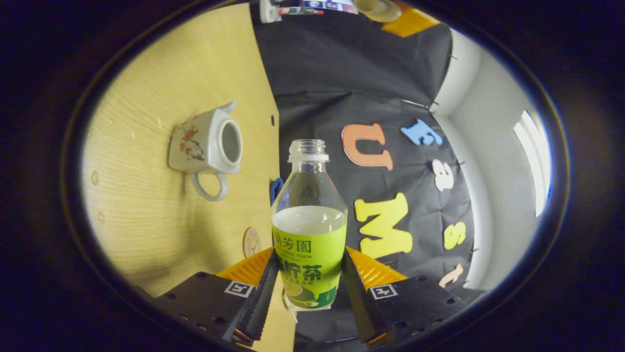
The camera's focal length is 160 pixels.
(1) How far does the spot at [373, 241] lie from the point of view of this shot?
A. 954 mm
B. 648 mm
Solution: B
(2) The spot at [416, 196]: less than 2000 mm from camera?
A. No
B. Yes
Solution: B
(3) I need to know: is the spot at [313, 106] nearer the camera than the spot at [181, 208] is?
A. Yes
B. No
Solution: B
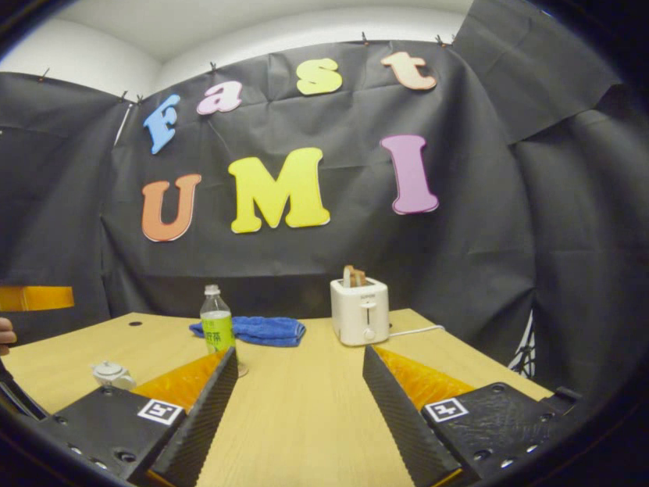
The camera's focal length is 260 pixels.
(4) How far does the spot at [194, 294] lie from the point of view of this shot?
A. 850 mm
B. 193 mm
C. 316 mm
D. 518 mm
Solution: A
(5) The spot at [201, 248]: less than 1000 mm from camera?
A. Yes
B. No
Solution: A
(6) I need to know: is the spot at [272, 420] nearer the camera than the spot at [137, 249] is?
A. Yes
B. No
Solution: A
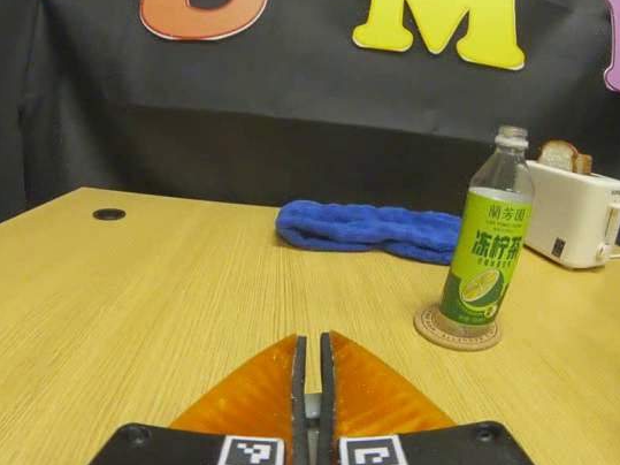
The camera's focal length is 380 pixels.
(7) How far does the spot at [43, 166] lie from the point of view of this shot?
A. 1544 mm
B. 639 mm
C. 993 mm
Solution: B
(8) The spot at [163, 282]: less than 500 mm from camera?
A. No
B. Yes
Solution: B
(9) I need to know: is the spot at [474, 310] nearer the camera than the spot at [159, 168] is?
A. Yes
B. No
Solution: A
